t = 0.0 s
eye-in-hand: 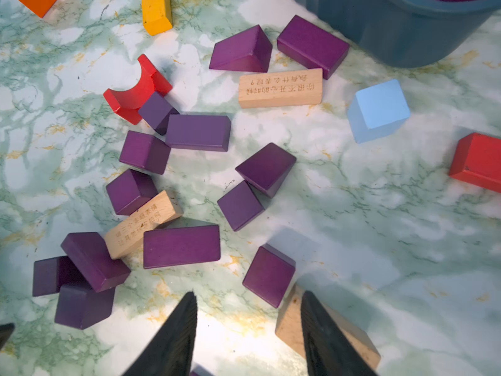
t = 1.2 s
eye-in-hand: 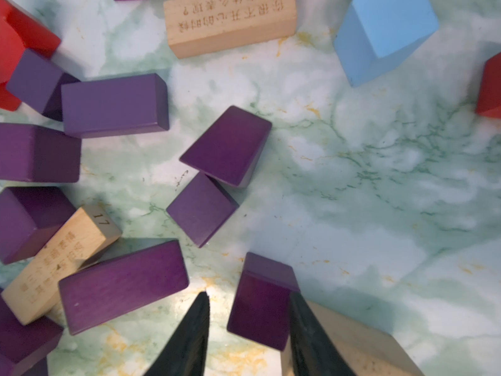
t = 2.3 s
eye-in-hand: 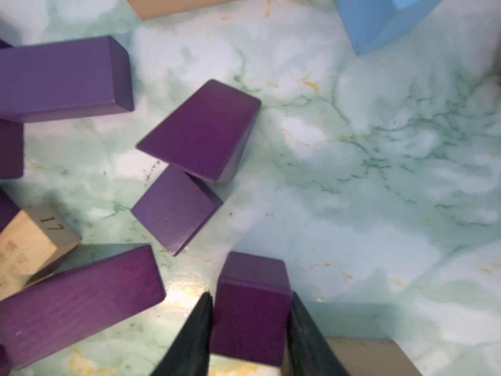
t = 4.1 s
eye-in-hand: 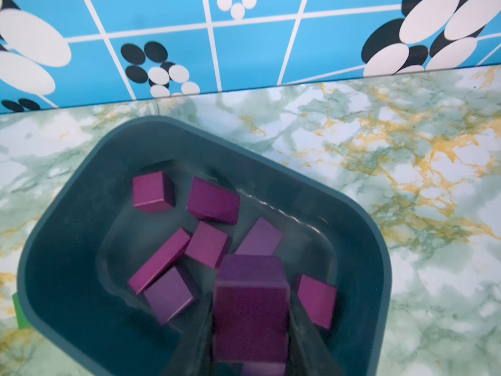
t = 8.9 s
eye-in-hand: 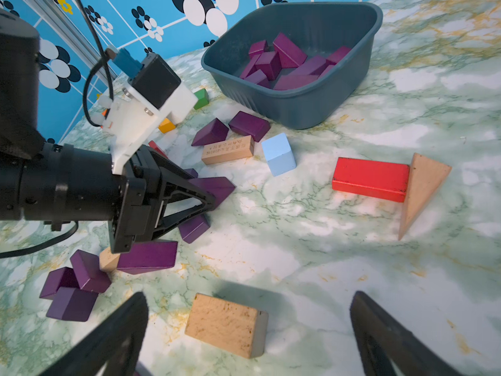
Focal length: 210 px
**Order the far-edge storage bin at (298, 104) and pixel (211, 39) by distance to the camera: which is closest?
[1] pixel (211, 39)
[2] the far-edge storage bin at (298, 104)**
[2]

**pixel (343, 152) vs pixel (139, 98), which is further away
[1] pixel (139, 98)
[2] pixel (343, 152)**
[2]

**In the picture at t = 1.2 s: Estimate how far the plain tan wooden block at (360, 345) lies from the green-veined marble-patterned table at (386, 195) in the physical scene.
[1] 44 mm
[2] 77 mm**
[2]

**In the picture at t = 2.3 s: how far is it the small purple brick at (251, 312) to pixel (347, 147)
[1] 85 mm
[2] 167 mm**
[1]

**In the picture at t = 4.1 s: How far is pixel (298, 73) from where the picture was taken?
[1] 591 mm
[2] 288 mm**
[2]

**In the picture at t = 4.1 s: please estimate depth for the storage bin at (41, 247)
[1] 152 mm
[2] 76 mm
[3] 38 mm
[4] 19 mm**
[1]

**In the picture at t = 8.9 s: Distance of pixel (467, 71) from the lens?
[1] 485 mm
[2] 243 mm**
[2]

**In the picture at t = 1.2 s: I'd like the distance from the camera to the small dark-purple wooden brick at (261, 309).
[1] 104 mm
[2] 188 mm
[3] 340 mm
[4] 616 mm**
[1]

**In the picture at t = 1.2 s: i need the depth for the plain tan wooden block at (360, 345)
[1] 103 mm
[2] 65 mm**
[1]

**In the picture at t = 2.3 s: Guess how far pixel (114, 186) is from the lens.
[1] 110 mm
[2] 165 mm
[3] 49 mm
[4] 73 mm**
[1]

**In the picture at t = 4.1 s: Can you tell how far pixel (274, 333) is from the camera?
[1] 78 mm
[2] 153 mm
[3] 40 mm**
[1]

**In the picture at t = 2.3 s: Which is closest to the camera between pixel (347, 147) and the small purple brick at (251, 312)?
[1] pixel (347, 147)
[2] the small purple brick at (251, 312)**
[2]

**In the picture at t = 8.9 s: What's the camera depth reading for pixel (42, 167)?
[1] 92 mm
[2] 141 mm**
[2]

